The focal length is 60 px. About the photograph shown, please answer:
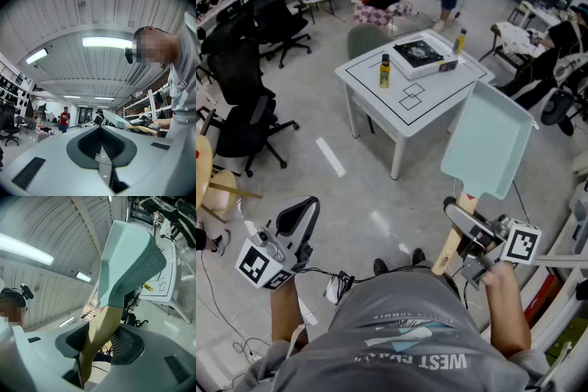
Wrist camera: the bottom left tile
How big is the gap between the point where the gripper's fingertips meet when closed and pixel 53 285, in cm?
205.6

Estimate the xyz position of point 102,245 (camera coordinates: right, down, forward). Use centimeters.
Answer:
(26.8, -281.6, 274.1)

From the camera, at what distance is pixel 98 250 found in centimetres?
267.5

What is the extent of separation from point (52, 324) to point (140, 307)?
364.4 centimetres

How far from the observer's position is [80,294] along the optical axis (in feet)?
11.66

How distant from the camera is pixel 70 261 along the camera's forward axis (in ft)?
5.56

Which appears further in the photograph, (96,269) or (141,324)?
(96,269)

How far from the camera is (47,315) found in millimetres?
1787

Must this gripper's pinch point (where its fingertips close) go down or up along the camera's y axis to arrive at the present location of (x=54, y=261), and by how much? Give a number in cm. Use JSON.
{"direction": "up", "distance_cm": 92.6}

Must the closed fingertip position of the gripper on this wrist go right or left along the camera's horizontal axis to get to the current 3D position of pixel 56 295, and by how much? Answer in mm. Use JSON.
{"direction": "left", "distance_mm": 1512}

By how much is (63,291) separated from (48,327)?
6.186 ft

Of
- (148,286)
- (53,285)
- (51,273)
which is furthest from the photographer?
(53,285)

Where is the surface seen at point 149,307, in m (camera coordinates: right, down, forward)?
(1.546, 0.397, 1.356)

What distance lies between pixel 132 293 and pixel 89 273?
2.11 m

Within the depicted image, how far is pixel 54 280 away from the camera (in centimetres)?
150.3

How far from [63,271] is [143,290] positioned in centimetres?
218.6

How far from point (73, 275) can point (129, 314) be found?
7.797ft

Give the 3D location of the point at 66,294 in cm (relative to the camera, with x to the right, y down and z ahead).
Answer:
(-137.6, 4.3, 237.7)

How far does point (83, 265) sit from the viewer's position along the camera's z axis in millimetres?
2405

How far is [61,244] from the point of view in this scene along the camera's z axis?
1106mm

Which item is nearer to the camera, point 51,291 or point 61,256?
point 61,256

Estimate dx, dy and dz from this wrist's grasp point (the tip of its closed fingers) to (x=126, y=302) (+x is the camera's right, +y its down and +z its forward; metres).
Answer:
(1.296, 0.340, 2.338)

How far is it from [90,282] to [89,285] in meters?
0.39

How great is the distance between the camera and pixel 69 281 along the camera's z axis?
215.8 centimetres

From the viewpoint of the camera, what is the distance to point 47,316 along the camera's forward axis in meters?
1.76

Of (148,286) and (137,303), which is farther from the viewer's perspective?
(137,303)

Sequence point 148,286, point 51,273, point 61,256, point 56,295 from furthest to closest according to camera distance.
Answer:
1. point 56,295
2. point 61,256
3. point 51,273
4. point 148,286
